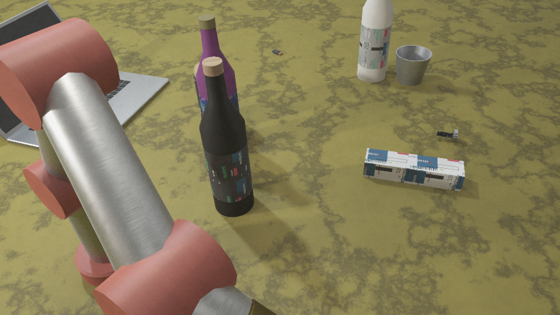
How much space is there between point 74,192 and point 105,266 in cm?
17.2

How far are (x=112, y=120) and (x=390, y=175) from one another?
57.7 centimetres

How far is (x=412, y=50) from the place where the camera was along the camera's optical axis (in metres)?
1.130

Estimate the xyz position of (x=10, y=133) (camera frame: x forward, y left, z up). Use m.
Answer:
(1.002, 0.637, 0.057)

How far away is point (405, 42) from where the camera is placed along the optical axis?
131.4 centimetres

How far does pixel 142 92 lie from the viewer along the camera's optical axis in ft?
3.693

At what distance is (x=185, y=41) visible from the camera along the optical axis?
1.384m

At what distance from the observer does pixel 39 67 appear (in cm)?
39.5

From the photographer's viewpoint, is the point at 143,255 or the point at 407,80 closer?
the point at 143,255

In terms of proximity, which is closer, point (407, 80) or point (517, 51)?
point (407, 80)

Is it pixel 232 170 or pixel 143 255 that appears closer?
pixel 143 255

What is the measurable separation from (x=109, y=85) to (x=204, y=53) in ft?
1.172

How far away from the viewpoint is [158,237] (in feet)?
1.215

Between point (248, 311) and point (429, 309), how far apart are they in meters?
0.376

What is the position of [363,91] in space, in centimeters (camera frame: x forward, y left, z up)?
(110.7, -21.8, 17.2)

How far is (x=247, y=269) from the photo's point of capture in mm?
703

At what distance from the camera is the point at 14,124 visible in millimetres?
1013

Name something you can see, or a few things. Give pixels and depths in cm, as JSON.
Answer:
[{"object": "bolt", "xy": [449, 135], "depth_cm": 92.6}, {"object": "bottle", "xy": [225, 145], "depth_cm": 68.3}, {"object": "cup", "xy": [412, 69], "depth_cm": 107.6}, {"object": "box", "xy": [414, 169], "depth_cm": 81.4}]
